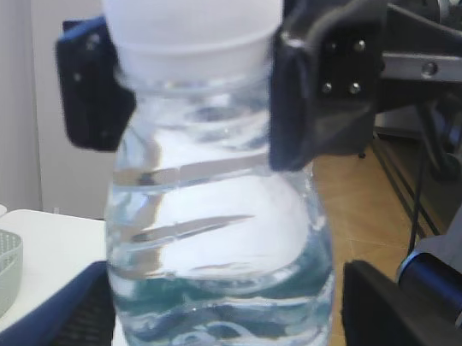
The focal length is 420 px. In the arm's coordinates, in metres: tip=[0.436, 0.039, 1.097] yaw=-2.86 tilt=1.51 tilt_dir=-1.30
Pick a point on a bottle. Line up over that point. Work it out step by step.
Bottle: at (221, 275)
Where the gripper would land: (230, 290)
Gap right in the picture ≈ -0.005 m
Gap up in the picture ≈ -0.018 m, ignoring height (the point only appears above the landing spot because of the viewpoint)
Picture right, in the arm's axes = (cos(yaw), sin(yaw)) = (cos(-2.86), sin(-2.86)) = (-0.961, -0.278)
Picture up, in the arm's axes = (-sin(yaw), cos(yaw)) = (0.278, -0.961)
Move = gap right × picture right + gap up × picture up = -0.005 × (-0.961, -0.278) + (-0.018) × (0.278, -0.961) = (0.000, 0.019) m
Goal = tip + move = (0.436, 0.039) + (0.000, 0.019) = (0.436, 0.058) m
Length of the move = √(0.000² + 0.019²) = 0.019 m
Lined up already (within 0.02 m)? 0.019 < 0.02, so yes
